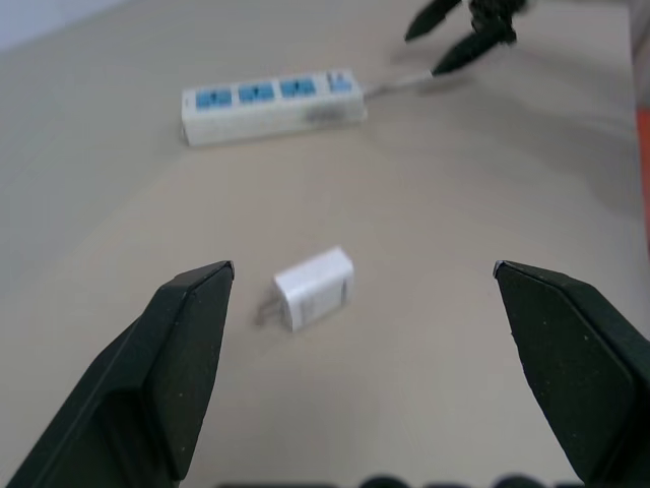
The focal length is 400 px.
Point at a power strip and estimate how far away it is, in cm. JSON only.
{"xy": [310, 101], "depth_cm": 36.8}
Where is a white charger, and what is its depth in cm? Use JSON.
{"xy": [315, 289], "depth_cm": 22.8}
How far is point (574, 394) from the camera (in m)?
0.071
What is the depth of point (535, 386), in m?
0.085
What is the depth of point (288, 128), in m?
0.381
